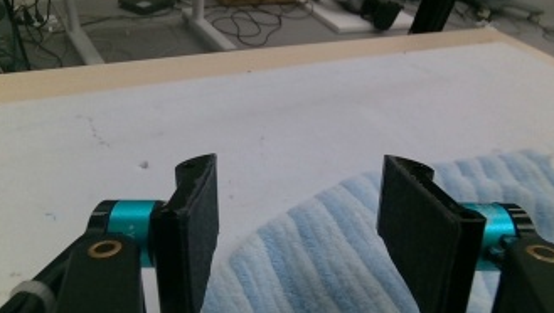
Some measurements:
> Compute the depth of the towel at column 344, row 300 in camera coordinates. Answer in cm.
14.9 cm.
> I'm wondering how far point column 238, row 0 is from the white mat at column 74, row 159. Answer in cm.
214.2 cm.
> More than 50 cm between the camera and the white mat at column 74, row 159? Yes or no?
No.
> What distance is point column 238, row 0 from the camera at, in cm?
215.1 cm.
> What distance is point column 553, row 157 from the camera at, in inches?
12.2 in.
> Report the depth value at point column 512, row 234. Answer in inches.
2.9 in.
